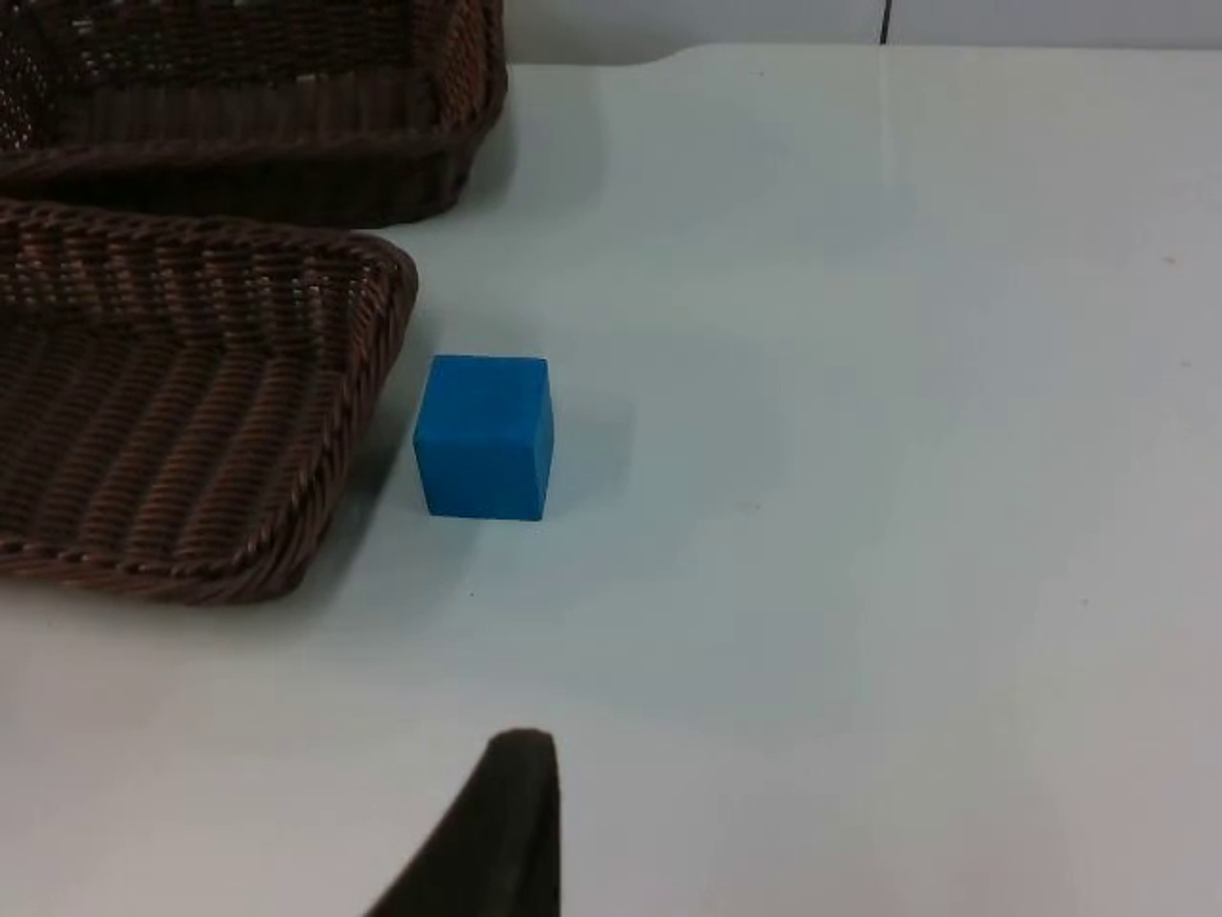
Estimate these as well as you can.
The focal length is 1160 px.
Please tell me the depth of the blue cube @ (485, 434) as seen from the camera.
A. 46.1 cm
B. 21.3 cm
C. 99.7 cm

A.

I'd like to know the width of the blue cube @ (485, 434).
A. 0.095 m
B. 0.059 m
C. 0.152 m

B.

